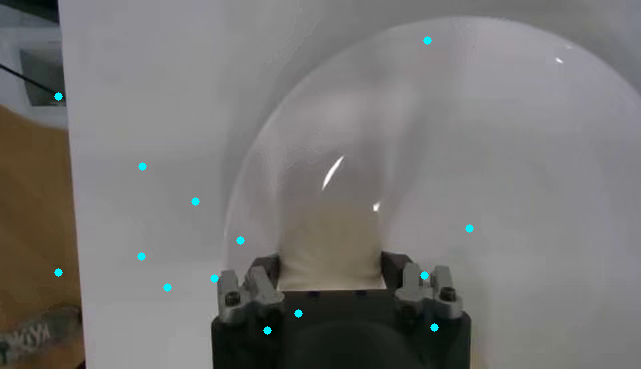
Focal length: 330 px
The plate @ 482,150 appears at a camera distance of 237 millimetres.
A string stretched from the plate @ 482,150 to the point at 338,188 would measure 108 millimetres.
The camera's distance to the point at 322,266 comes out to 230 millimetres.
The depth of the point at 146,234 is 249 millimetres.
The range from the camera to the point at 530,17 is 236 millimetres.
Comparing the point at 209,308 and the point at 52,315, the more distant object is the point at 52,315.
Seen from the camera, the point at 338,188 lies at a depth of 239 millimetres.
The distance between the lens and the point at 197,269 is 250 millimetres.
